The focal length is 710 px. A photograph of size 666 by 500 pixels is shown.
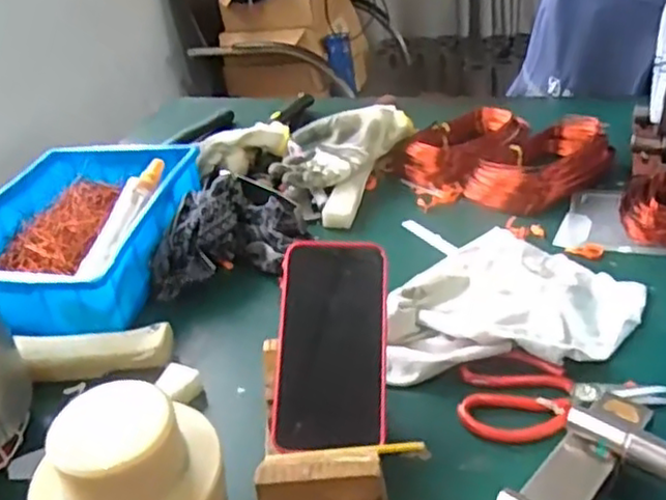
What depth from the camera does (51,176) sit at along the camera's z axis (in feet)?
2.74

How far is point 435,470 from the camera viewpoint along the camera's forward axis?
0.51m

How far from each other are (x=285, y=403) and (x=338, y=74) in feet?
4.62

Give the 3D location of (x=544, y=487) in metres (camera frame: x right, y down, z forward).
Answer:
(0.137, 0.153, 0.463)

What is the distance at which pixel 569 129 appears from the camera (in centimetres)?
88.0

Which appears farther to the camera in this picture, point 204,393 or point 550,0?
point 550,0

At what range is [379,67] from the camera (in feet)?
9.06

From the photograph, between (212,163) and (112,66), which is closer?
(212,163)

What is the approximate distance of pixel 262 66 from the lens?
70.49 inches

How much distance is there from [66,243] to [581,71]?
0.77 m

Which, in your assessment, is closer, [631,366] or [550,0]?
[631,366]

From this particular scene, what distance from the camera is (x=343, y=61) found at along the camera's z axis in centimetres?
181.5

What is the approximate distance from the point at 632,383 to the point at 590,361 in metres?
0.04

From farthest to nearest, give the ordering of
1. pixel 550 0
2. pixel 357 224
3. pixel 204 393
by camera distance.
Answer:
pixel 550 0 > pixel 357 224 > pixel 204 393

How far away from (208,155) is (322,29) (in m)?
0.98

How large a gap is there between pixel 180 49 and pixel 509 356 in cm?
148.8

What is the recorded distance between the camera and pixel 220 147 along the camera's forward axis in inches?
35.19

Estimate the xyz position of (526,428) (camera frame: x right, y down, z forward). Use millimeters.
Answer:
(145, 134, 536)

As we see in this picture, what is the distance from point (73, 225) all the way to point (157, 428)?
405 millimetres

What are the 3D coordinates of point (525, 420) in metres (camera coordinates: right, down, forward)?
(0.146, 0.129, 0.542)

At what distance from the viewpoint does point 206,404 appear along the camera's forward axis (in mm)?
595

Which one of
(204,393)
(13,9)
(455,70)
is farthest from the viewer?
(455,70)

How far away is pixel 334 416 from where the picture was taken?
1.670 feet
